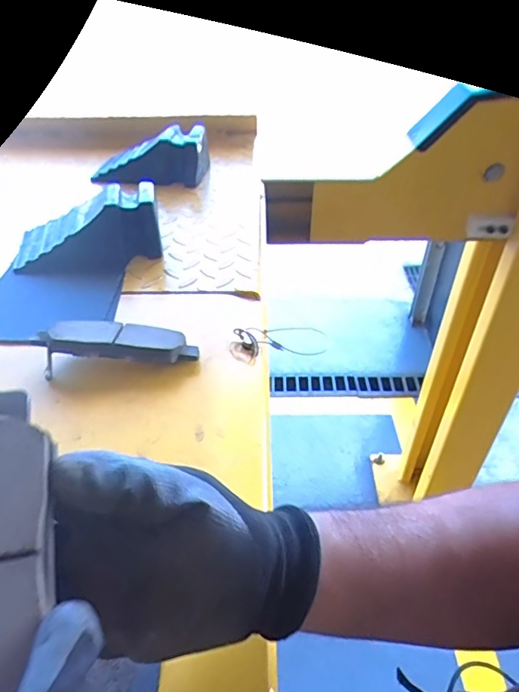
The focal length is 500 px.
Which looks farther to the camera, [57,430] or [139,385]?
[139,385]

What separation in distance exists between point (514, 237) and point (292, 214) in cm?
43.9

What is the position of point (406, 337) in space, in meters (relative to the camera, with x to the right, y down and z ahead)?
(0.670, -0.040, 2.267)

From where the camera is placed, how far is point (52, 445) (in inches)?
8.67

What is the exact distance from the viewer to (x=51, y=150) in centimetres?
100.6

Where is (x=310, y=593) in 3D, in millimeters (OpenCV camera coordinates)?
(26, 128, 257)

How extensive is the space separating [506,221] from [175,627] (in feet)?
3.07

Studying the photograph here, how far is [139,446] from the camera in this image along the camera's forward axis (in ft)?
1.25

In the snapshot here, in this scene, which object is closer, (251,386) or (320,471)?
(251,386)

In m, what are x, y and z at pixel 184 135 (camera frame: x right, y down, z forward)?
(-0.120, -0.336, 0.792)

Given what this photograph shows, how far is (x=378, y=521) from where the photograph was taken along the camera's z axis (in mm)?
290

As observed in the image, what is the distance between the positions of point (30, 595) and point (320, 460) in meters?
1.63

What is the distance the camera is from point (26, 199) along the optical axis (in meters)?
0.88

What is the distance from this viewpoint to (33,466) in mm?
208

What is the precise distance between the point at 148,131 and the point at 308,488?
121.1 centimetres

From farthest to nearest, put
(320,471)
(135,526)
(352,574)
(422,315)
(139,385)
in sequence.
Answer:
1. (422,315)
2. (320,471)
3. (139,385)
4. (352,574)
5. (135,526)

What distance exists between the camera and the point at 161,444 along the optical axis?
0.38 metres

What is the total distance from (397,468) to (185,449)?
144.9 centimetres

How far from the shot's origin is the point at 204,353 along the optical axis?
18.63 inches

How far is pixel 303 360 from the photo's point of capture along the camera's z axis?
6.973 ft

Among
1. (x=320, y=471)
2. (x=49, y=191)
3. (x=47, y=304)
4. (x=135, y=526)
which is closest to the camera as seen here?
(x=135, y=526)

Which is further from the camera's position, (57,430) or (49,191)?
(49,191)

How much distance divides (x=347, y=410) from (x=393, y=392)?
7.81 inches
